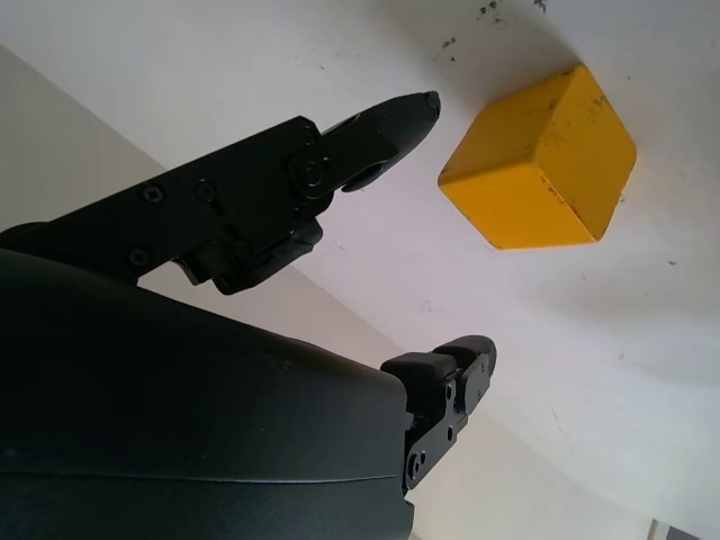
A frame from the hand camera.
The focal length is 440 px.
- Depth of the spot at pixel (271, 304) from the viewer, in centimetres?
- 73.4 centimetres
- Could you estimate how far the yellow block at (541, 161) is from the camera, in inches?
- 5.7 inches
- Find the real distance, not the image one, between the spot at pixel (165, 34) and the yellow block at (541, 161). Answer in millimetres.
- 276 millimetres
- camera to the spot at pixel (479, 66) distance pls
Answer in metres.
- 0.183 metres
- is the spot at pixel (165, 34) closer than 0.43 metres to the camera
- Yes
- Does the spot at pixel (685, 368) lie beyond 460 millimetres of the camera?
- No
